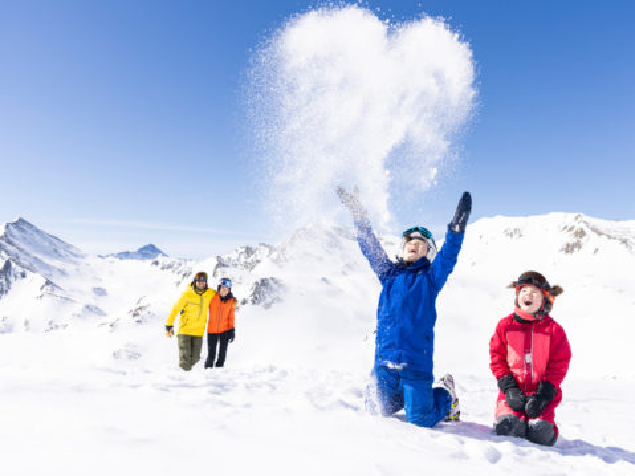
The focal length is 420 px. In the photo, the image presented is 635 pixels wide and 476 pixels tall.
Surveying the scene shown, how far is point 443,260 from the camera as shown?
17.7 feet

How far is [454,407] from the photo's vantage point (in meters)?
5.65

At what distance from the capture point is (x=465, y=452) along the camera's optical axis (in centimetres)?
390

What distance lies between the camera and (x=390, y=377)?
5.44 meters

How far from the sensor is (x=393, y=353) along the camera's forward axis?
5371 mm

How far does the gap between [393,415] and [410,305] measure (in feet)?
5.05

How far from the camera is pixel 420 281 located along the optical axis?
18.0 feet

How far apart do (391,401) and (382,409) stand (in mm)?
158

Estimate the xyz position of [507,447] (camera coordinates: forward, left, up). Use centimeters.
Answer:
(412, -197, -219)

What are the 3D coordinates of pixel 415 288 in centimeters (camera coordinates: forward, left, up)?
(546, -132, -69)

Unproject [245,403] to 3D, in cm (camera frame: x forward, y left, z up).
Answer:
(510, 83, -199)

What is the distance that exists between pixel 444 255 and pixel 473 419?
2863mm

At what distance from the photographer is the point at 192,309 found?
11.1m

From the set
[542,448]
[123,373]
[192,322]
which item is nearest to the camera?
[542,448]

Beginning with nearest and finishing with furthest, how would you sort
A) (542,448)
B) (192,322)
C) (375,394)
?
(542,448) → (375,394) → (192,322)

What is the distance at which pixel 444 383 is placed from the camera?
568 cm

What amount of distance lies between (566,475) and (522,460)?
1.32 ft

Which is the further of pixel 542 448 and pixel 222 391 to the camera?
pixel 222 391

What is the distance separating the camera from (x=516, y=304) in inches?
208

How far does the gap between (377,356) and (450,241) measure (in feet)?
6.19

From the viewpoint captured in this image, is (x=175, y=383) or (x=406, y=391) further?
(x=175, y=383)

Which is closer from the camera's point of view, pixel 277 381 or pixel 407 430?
pixel 407 430

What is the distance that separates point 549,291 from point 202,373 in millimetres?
5708
